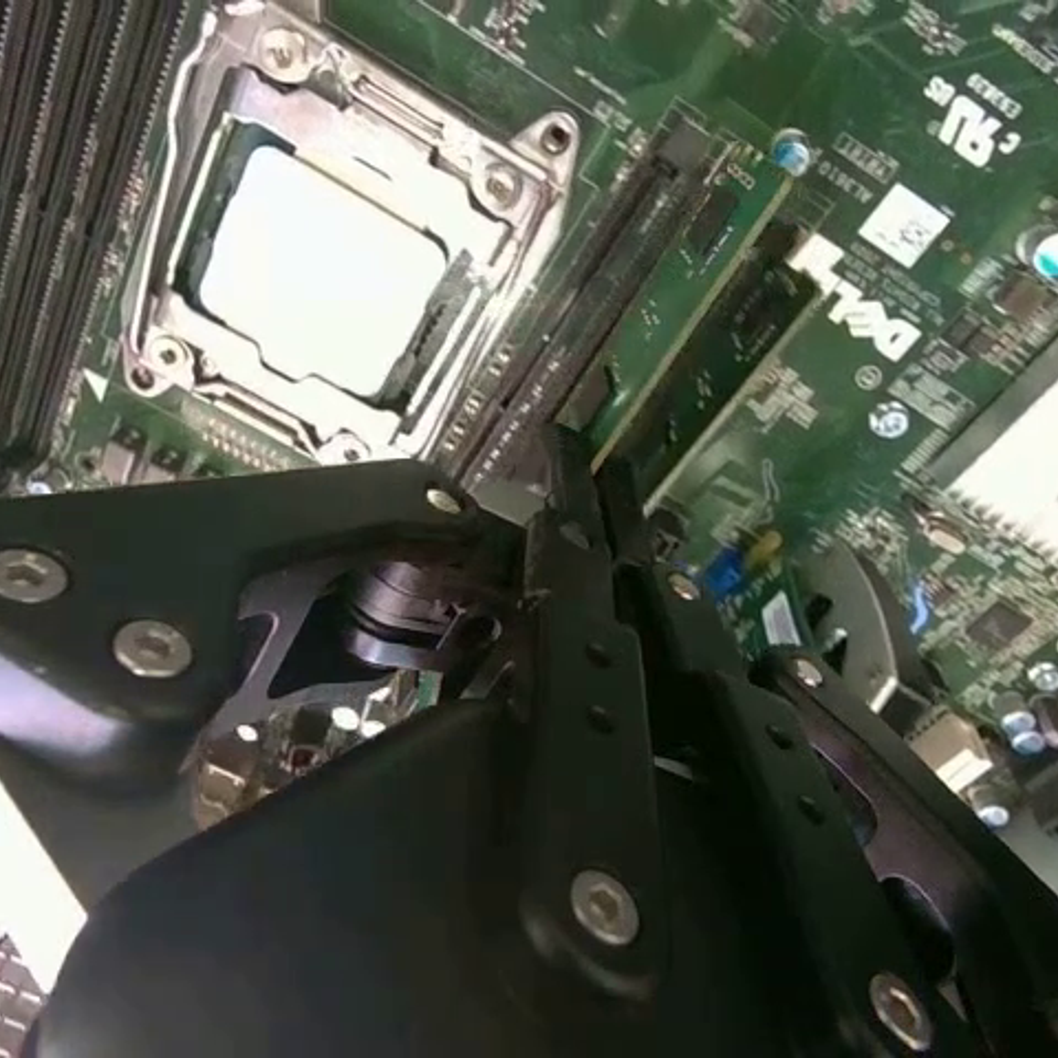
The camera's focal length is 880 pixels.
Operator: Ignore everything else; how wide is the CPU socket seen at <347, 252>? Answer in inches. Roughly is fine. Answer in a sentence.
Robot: A grasp on the CPU socket seen at <347, 252> requires a jaw opening of about 3 inches.
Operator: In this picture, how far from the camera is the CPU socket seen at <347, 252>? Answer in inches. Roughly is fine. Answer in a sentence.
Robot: In camera coordinates, the CPU socket seen at <347, 252> has a depth of 7 inches.
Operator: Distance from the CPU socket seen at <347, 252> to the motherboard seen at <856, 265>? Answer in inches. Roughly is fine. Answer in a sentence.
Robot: A string stretched from the motherboard seen at <856, 265> to the CPU socket seen at <347, 252> would measure 4 inches.
